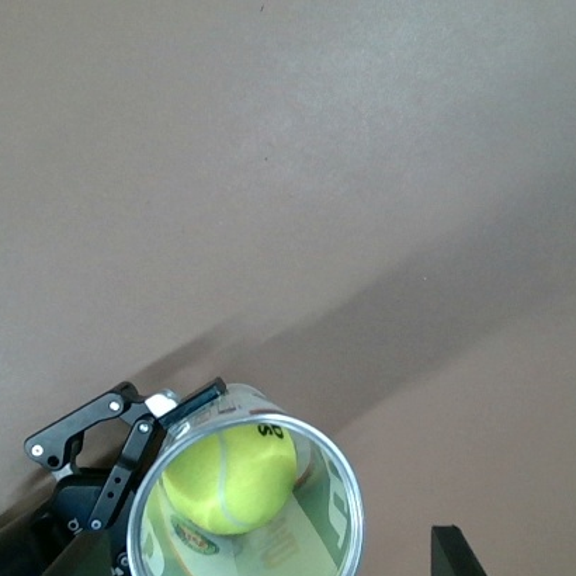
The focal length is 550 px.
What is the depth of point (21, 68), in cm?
32.9
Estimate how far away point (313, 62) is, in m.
0.351
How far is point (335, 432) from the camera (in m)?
0.389
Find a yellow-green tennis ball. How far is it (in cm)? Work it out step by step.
Location: (231, 481)
Edges: (171, 503), (296, 459)
Apparent size = sqrt((296 - 171)^2 + (503 - 459)^2) = 133 px
Real size ≈ 6.0 cm
Depth = focal length * real size / apparent size = 550 * 6.0 / 133 = 24.8 cm
